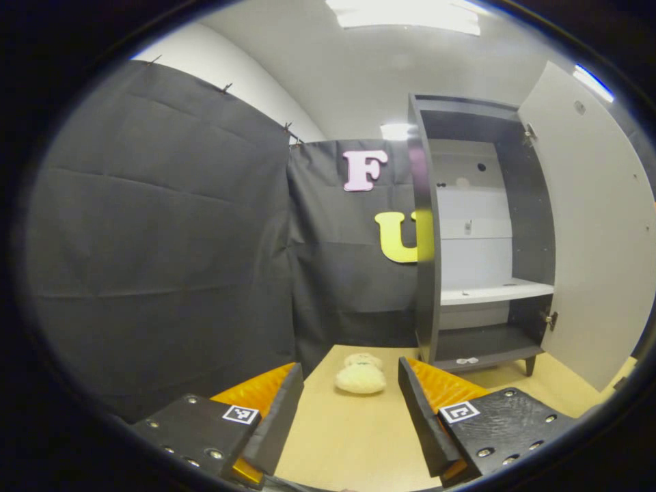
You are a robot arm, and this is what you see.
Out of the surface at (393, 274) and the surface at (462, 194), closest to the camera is the surface at (462, 194).
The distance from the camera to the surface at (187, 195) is 71.6 centimeters.
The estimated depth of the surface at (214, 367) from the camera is 66.5 centimeters.
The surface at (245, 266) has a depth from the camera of 96.5 centimeters.
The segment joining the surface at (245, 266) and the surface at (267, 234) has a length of 26.3 centimeters.
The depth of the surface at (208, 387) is 59.9 centimeters.
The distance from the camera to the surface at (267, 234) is 114.6 centimeters.
